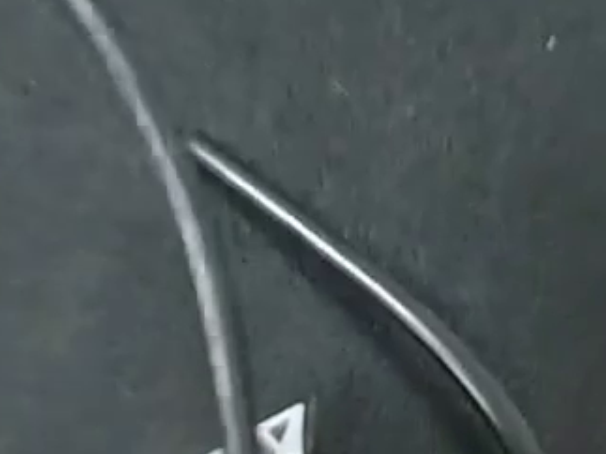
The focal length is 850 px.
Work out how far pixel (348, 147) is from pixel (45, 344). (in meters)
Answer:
Straight line: 0.055 meters.
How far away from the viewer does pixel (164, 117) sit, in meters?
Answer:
Estimated at 0.135 meters.
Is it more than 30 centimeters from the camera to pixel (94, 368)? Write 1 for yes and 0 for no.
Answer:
0
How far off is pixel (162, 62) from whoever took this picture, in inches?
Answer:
The depth is 5.4 inches.
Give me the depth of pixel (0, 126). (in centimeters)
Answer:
Close to 13.0 centimeters.
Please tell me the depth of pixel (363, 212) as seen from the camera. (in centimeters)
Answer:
About 13.7 centimeters.
